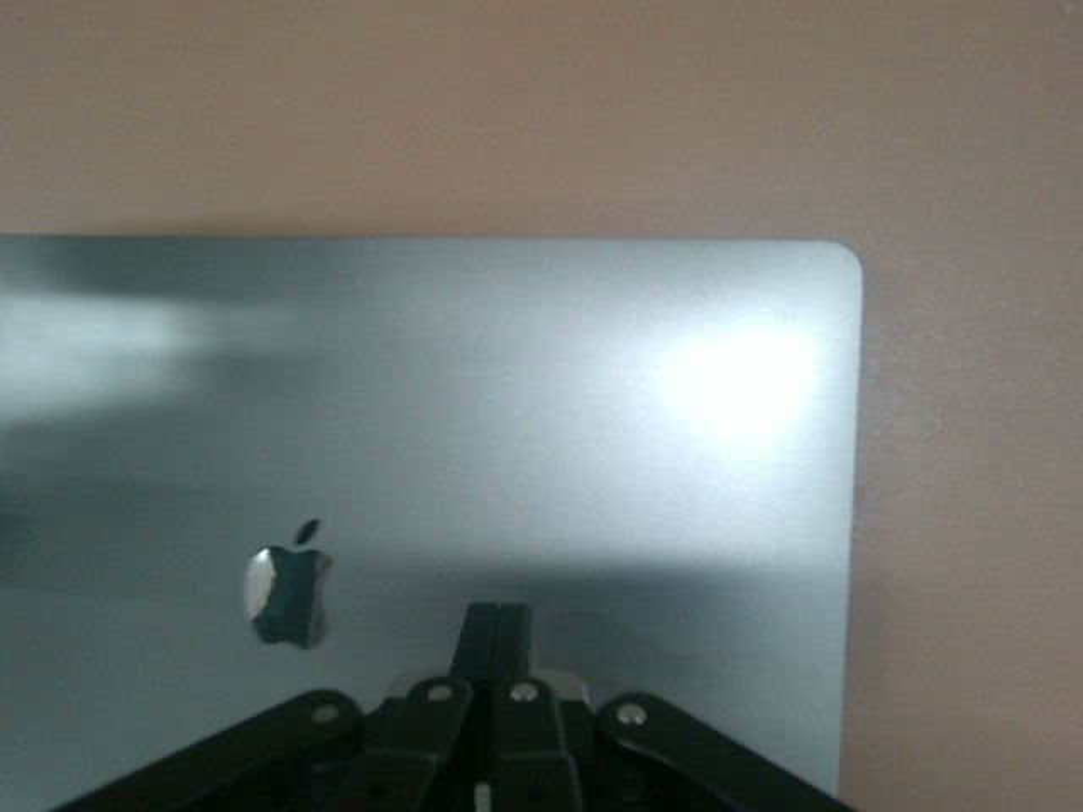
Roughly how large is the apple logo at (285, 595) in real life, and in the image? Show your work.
Physical size ≈ 2.6 cm
Endpoints: (282, 640), (289, 550)
Apparent size = √((289 − 282)² + (640 − 550)²) = 90 px
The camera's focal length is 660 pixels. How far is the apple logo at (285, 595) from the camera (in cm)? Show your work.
Depth = focal length × physical size / apparent size = 660 × 2.6 / 90 = 19.1 cm
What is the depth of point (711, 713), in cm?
16.5
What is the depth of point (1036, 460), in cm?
16.5
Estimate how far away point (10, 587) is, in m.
0.208
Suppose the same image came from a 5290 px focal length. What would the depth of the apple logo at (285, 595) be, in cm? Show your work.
Depth = focal length × physical size / apparent size = 5290 × 2.6 / 90 = 152.8 cm
